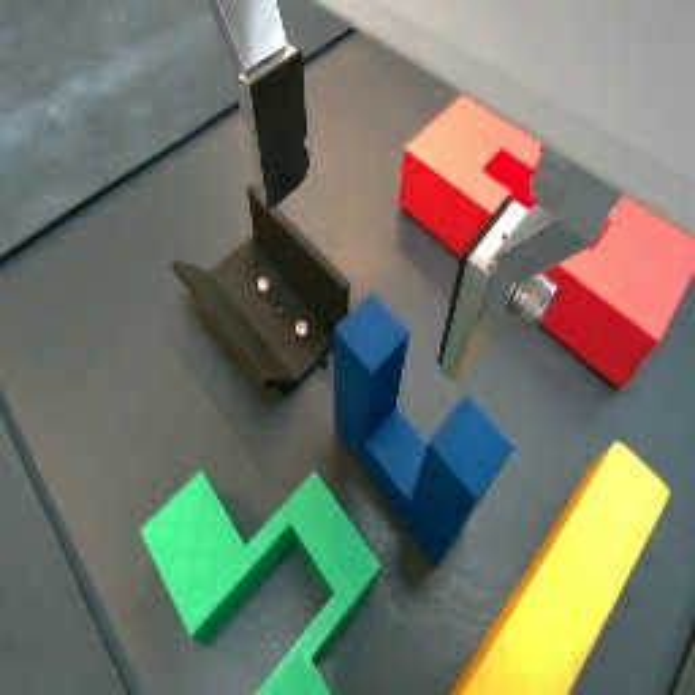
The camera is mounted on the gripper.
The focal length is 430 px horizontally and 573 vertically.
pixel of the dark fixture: (267,299)
